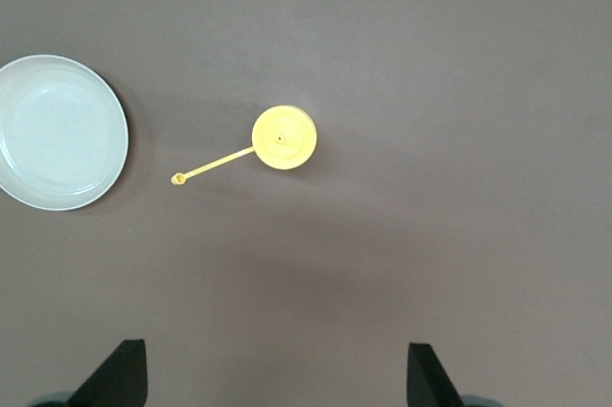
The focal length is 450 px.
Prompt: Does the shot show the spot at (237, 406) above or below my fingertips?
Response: below

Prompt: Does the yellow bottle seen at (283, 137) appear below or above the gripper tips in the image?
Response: above

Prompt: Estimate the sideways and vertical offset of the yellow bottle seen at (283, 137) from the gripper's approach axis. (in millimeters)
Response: left 12, then up 80

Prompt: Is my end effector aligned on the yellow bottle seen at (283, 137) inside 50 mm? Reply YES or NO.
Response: NO

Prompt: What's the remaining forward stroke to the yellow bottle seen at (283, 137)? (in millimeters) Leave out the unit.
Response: 272

